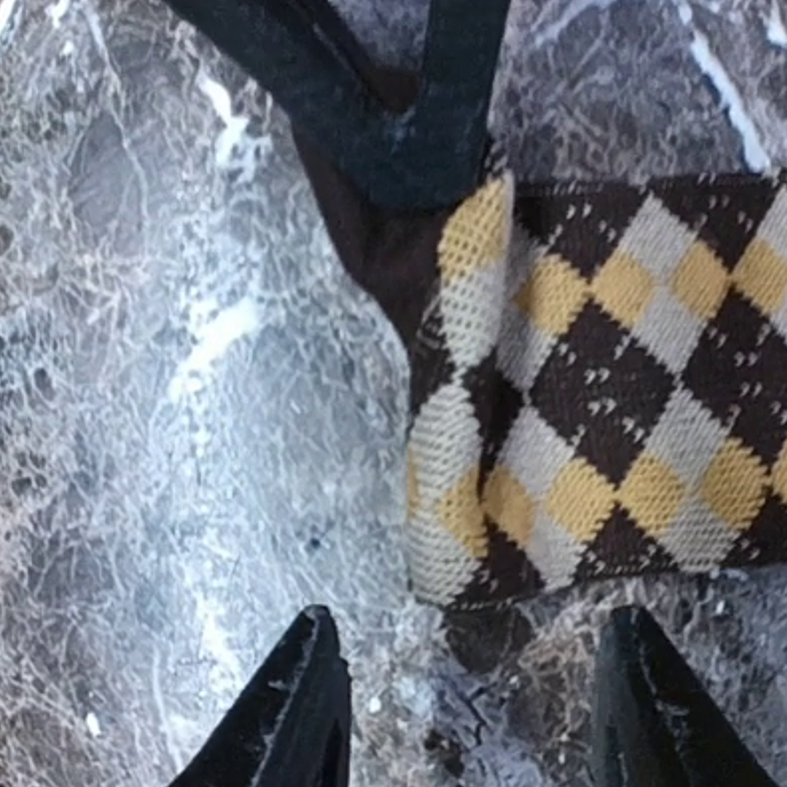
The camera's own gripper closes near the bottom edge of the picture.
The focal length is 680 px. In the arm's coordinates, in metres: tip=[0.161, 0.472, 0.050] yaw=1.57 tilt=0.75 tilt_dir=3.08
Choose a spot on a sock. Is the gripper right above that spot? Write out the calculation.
Sock: at (726, 374)
Spot straight below the gripper: (462, 710)
Gap right in the image ≈ 0.058 m
Gap up in the image ≈ 0.070 m
Image right, in the arm's axes = (cos(yaw), sin(yaw)) = (cos(1.57), sin(1.57)) = (0.001, 1.000)
Image up, in the arm's axes = (-sin(yaw), cos(yaw)) = (-1.000, 0.001)
Move = gap right × image right + gap up × image up = 0.058 × (0.001, 1.000) + 0.070 × (-1.000, 0.001) = (-0.070, 0.058) m
Target = tip + move = (0.161, 0.472) + (-0.070, 0.058) = (0.091, 0.530) m
Distance to move = √((-0.070)² + 0.058²) = 0.091 m
Lined up (within 0.02 m)? 0.091 ≥ 0.02, so no
